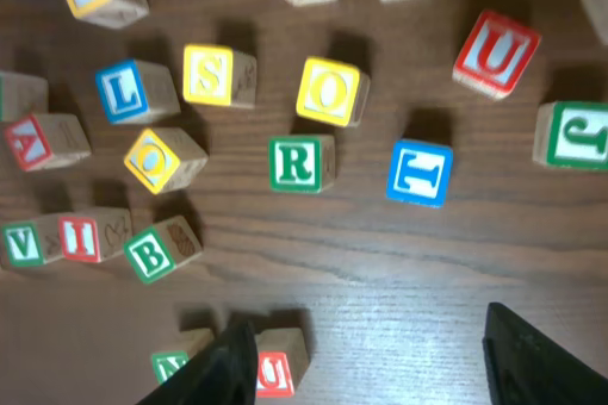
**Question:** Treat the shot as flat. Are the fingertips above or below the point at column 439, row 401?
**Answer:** Above.

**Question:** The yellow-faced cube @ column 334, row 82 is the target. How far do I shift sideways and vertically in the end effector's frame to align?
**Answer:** Left by 1.3 centimeters, then up by 4.4 centimeters.

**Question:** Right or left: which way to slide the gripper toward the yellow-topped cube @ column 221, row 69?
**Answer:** Left.

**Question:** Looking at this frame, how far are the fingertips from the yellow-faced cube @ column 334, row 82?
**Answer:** 14.2 centimeters.

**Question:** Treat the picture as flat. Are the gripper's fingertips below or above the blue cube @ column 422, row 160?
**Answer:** Below.

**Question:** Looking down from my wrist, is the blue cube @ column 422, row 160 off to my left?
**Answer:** No.

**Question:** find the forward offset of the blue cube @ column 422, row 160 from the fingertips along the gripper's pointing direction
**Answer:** 11.6 centimeters.

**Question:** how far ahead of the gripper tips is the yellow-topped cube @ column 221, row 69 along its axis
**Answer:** 14.9 centimeters.

